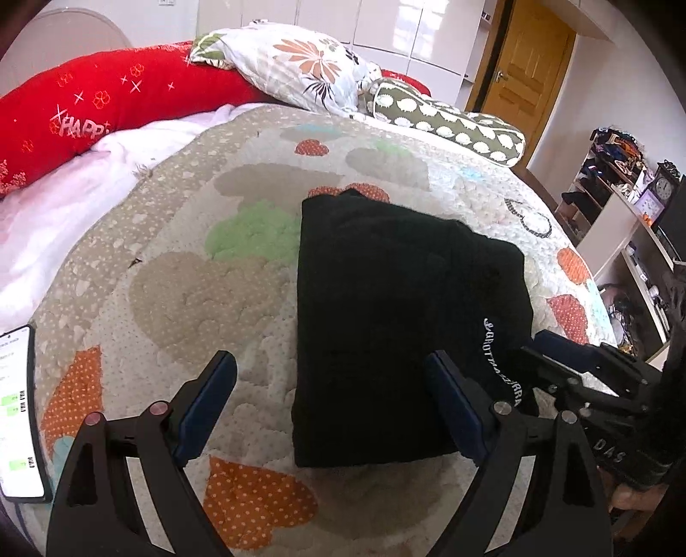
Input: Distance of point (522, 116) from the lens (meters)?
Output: The camera sees point (522, 116) at a depth of 1.778 m.
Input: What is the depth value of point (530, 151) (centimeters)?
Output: The camera is separated from point (530, 151) by 205.7 cm.
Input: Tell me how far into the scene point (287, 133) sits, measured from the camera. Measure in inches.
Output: The estimated depth of point (287, 133) from the camera is 14.4 in.
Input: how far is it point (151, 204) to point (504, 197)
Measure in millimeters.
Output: The distance from point (151, 204) to point (504, 197) is 527 mm.
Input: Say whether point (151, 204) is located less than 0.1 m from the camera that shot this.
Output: No
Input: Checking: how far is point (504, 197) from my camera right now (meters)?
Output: The camera is separated from point (504, 197) by 0.374 m.
